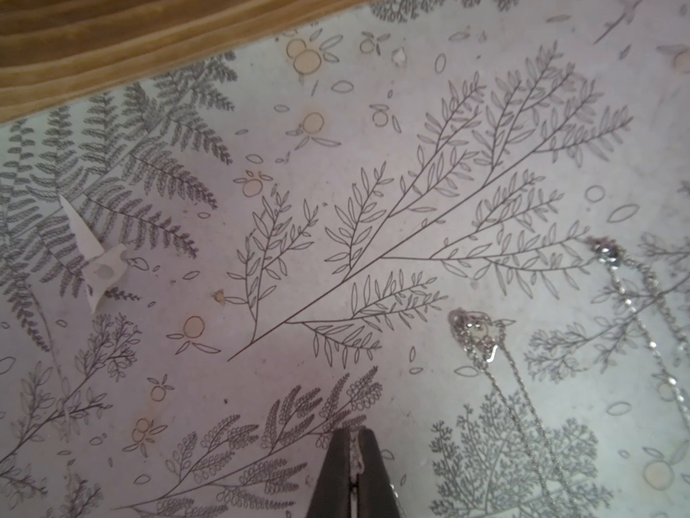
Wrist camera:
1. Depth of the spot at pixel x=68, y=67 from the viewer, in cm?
12.3 cm
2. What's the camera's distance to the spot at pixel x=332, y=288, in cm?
10.8 cm
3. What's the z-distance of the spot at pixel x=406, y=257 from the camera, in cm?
10.5 cm
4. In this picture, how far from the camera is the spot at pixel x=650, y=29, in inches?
4.0 in
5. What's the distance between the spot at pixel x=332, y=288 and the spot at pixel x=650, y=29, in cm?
14.1 cm
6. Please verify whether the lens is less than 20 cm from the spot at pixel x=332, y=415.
Yes
